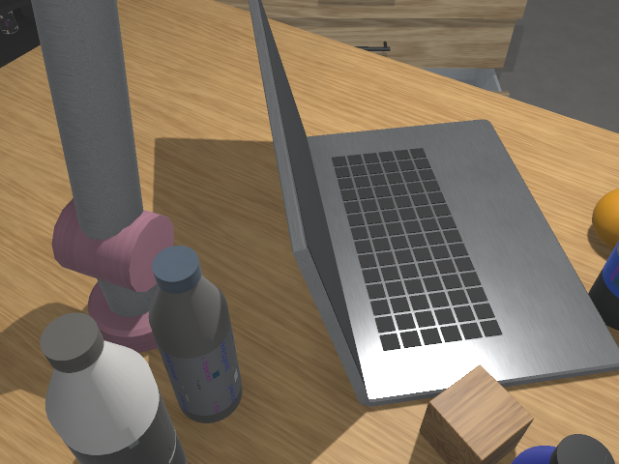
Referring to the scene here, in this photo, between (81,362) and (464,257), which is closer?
(81,362)

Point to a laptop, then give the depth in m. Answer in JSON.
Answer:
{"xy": [427, 253], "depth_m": 0.608}

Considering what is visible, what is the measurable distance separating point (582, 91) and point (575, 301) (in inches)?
66.94

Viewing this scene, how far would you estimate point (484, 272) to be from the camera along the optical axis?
0.593m

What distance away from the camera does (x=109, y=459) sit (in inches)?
14.46

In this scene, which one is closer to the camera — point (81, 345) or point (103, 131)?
point (81, 345)

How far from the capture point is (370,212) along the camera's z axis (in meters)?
0.648

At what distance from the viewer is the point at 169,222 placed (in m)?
0.497

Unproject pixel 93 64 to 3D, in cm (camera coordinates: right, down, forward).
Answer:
(-13.6, -10.6, 37.7)

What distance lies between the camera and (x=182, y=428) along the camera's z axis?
1.637 ft

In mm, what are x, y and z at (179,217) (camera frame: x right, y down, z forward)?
(-143, -15, 659)

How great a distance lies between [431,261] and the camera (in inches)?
23.72

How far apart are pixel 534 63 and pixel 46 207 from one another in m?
1.930

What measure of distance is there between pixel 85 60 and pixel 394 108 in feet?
1.608

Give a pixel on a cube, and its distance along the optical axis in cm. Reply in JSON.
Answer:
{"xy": [474, 420], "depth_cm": 44.5}

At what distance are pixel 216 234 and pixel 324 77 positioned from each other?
0.317 m

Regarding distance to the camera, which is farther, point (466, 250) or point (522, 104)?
point (522, 104)

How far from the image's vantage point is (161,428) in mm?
392

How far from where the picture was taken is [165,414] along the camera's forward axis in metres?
0.404
